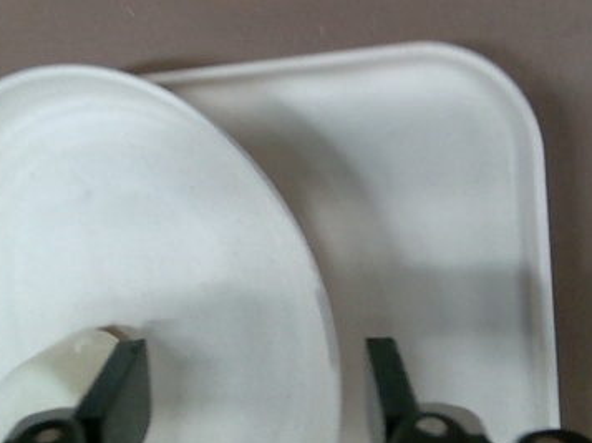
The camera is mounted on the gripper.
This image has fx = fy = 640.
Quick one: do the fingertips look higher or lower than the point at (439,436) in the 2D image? Higher.
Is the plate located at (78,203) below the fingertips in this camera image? No.
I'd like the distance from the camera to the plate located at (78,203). Approximately 25.3 cm.
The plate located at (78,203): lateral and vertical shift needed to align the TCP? Left: 7.5 cm and up: 2.3 cm.
